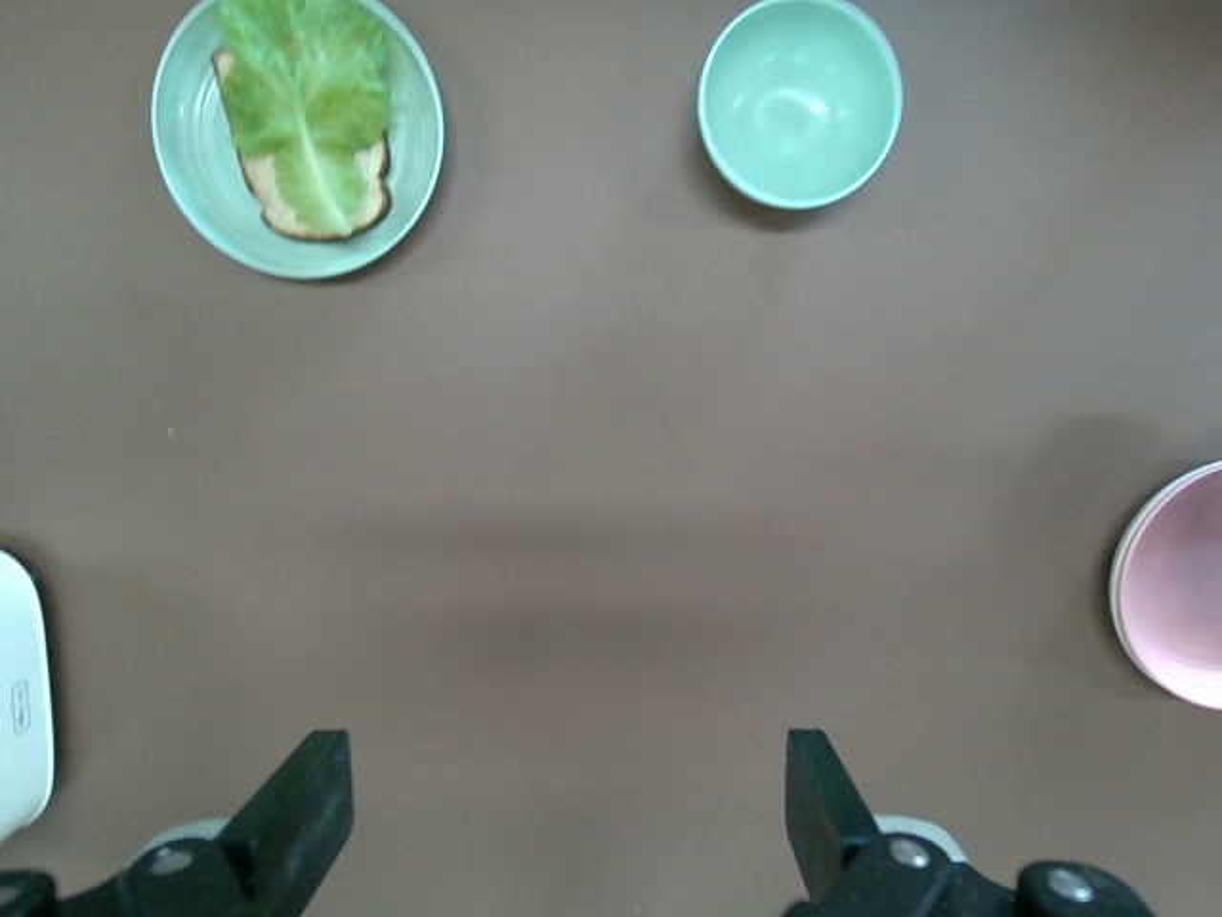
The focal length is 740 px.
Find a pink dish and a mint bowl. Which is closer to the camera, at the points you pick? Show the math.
Pink dish: pixel (1165, 591), depth: about 57.2 cm
Mint bowl: pixel (799, 106), depth: about 51.8 cm
Compare the depths: 51.8 < 57.2
Answer: mint bowl
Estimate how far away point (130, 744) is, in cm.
59.8
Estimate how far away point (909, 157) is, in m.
0.539
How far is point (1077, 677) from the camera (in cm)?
59.9
